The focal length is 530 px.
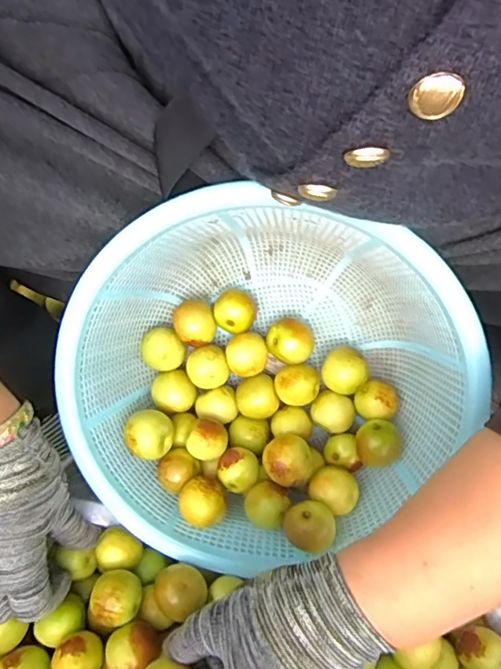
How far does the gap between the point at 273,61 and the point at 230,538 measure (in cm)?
31.6

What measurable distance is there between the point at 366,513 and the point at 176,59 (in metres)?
0.32

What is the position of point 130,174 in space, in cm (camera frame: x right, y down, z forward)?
(-7.5, -10.0, 33.2)

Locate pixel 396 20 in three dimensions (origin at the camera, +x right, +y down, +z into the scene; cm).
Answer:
(4.4, -9.5, 16.4)

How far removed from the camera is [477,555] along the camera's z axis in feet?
0.77

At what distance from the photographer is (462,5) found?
157 mm

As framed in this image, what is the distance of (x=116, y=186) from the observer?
34.8 centimetres

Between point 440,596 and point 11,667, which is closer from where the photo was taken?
point 440,596

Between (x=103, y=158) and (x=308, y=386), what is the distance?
0.683 ft

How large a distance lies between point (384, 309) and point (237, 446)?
0.496 feet

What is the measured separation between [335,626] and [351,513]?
143 mm

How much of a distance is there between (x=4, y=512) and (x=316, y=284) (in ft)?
0.87

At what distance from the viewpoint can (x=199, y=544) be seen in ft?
1.25

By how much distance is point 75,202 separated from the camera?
330 mm

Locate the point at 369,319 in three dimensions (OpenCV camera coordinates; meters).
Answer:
(0.091, -0.012, 0.406)

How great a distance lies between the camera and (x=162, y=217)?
32.1 cm

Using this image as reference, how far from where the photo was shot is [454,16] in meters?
0.16

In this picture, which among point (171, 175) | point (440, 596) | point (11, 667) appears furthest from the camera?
point (11, 667)

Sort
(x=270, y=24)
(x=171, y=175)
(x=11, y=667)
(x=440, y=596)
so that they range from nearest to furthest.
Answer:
(x=270, y=24)
(x=440, y=596)
(x=171, y=175)
(x=11, y=667)

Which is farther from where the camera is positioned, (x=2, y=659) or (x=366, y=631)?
(x=2, y=659)

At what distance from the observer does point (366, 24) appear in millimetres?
165

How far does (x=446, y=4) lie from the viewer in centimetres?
16.2

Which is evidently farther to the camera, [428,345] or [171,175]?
[428,345]
